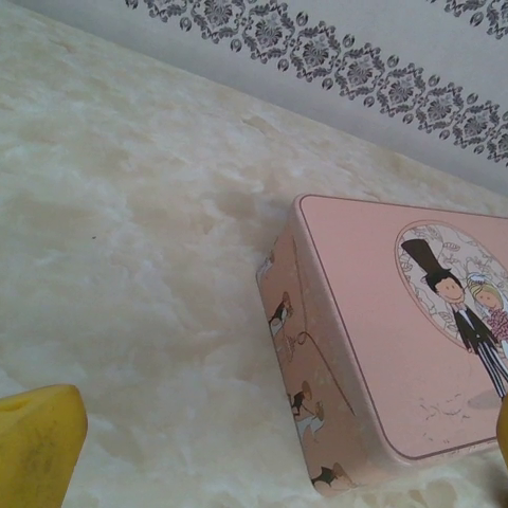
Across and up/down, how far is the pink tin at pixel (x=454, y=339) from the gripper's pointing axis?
Shift 10.1 cm right and 8.6 cm down.
